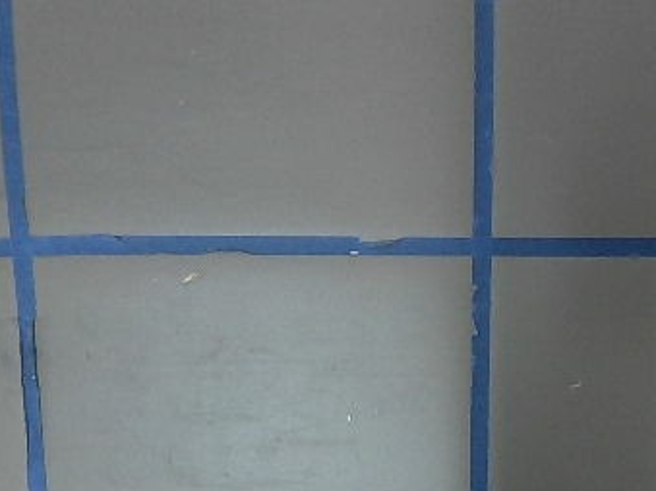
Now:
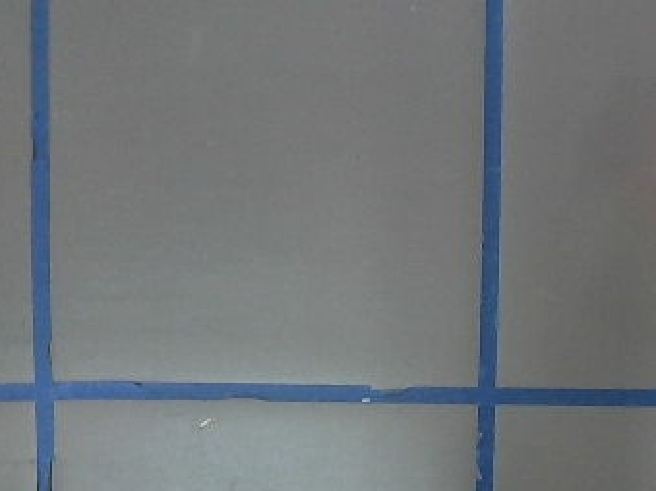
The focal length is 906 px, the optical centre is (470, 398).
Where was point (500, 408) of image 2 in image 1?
[496, 260]
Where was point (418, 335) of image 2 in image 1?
[409, 182]
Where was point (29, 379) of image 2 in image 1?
[5, 235]
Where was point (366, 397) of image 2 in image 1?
[355, 249]
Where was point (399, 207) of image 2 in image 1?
[386, 42]
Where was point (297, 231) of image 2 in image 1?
[277, 69]
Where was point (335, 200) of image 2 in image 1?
[317, 34]
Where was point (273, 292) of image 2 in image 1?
[255, 137]
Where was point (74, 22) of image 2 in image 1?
out of view
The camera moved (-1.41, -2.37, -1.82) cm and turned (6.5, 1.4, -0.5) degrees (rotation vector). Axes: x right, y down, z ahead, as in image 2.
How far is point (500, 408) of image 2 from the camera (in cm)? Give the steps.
In image 1: (496, 260)
Lens distortion: small
Without the rotation = (496, 260) rotated by (-6.5, -1.4, 0.5) degrees = (474, 364)
Parallax in y = 364 - 408 = -44 px
Pixels from centre = 364 - 398 = -34 px
Depth = (focal length * move down - pixels from centre * move ahead) / parallax = (906 * (-2.37) - (-34) * (-1.82)) / (-44) = (-2147.22 - 61.88) / (-44) = -2209.1 / (-44) = 50.2 cm
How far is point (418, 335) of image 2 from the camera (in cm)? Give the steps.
In image 1: (409, 182)
Lens distortion: small
Without the rotation = (409, 182) rotated by (-6.5, -1.4, 0.5) degrees = (390, 287)
Parallax in y = 287 - 335 = -48 px
Pixels from centre = 287 - 398 = -111 px
Depth = (focal length * move down - pixels from centre * move ahead) / parallax = (906 * (-2.37) - (-111) * (-1.82)) / (-48) = (-2147.22 - 202.02) / (-48) = -2349.24 / (-48) = 48.9 cm
